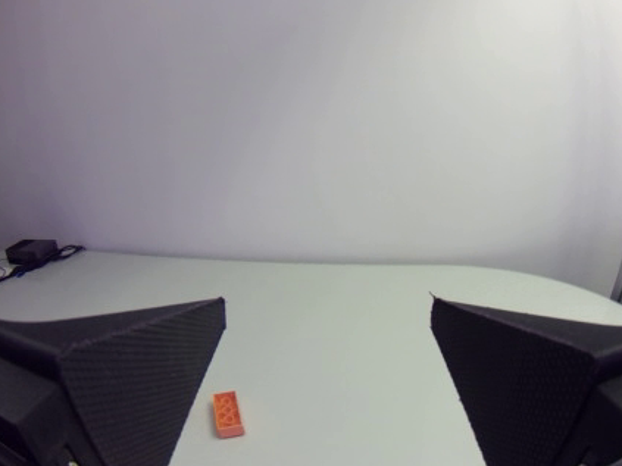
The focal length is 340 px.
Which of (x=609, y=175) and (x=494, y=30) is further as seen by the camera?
(x=609, y=175)

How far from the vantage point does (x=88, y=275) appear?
79.0 centimetres

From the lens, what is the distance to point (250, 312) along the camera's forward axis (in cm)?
61.8

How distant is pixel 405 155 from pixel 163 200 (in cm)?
62.8

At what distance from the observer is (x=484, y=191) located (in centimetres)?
68.8

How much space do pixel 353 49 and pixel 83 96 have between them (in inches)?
31.46

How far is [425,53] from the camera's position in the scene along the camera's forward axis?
60.9 centimetres

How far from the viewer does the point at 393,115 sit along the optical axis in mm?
671

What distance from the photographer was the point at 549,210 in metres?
0.669

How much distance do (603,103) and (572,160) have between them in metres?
0.185

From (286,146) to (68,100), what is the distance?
75.2 cm

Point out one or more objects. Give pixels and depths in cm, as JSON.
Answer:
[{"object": "orange brick", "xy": [230, 413], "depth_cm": 36.3}]

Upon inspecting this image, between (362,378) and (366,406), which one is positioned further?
(362,378)

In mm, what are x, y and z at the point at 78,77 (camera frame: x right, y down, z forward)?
(-721, -462, 759)

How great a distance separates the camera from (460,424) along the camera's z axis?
33.3 centimetres

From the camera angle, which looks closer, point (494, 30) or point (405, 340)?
point (405, 340)

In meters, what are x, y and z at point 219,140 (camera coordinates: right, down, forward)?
(-0.220, -0.219, 0.760)

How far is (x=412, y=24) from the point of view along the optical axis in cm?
59.0
